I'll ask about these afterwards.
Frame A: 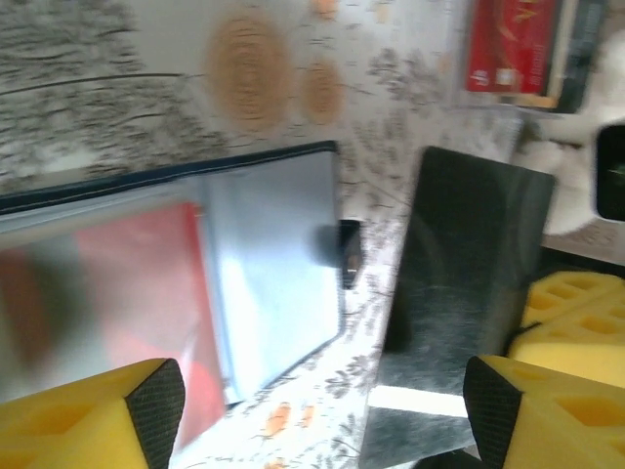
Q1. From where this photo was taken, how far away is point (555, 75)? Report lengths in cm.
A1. 29.0 cm

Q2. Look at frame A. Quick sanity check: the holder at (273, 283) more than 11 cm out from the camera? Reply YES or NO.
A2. YES

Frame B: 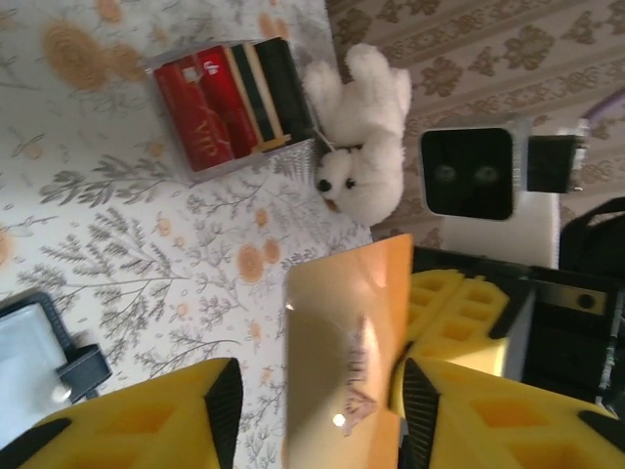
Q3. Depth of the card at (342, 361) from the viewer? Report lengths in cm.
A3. 9.4 cm

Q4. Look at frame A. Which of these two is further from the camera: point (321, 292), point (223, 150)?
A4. point (321, 292)

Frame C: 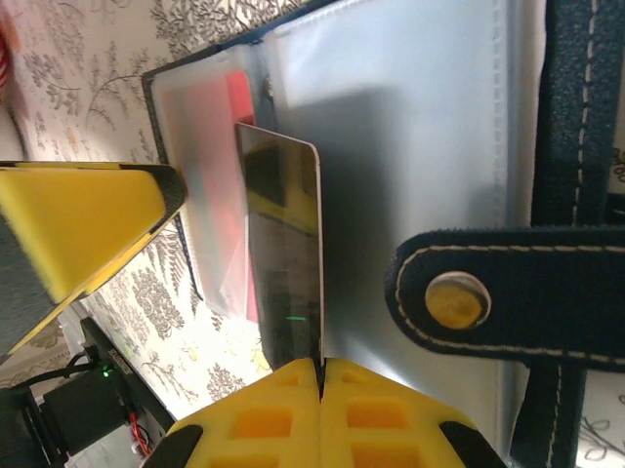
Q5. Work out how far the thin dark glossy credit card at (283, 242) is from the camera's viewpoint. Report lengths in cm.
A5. 10.1 cm

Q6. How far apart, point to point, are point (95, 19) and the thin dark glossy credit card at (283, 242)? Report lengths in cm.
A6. 16.1 cm

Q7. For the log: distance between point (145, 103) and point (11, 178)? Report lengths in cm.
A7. 9.3 cm

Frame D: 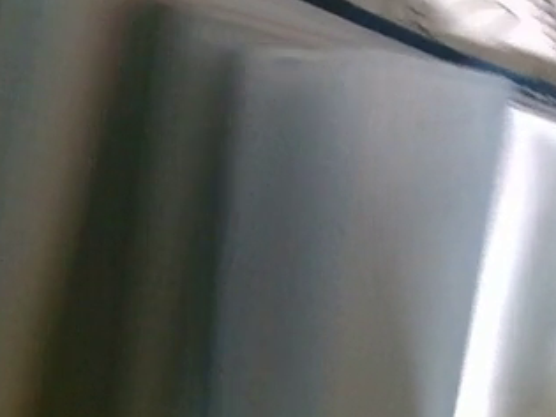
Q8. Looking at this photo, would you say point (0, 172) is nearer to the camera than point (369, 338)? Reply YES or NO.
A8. YES

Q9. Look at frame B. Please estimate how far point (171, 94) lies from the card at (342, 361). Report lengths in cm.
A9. 29.0 cm

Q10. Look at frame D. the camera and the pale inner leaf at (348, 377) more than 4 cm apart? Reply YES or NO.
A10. YES

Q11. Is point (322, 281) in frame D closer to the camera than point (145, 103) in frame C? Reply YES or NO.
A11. YES

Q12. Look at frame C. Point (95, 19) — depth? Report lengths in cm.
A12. 17.9 cm

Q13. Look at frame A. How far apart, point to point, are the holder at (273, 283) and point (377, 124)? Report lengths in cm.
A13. 11.4 cm

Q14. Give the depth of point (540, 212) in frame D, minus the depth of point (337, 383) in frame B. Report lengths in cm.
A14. 4.2 cm

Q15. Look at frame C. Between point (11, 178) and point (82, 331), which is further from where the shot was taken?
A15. point (82, 331)

